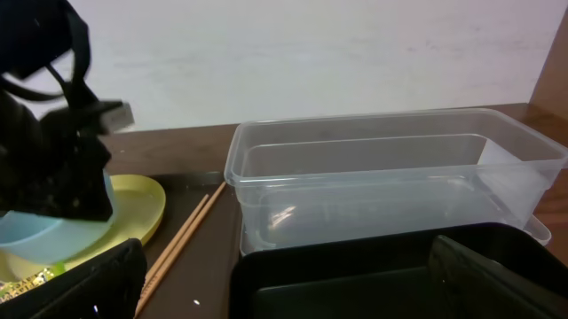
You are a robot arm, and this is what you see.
Across and up/down, how far is the black tray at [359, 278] from where the TCP is pointing in mm?
Slide 72 millimetres right and 141 millimetres down.
how far r the fingers from the yellow plate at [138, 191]
Answer in mm.
It measures 364 millimetres.
Quick one: depth of the black tray in mm?
266 millimetres.
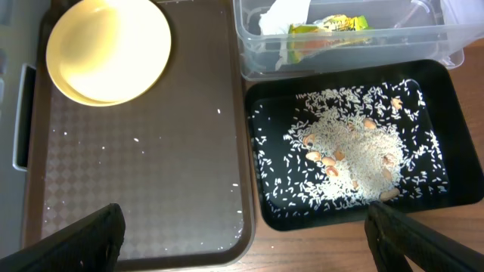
how far r the fingers from the brown serving tray at [148, 154]
Answer in mm.
It measures 279 millimetres.
Quick one: depth of the black tray at [273, 94] in mm?
351 millimetres.
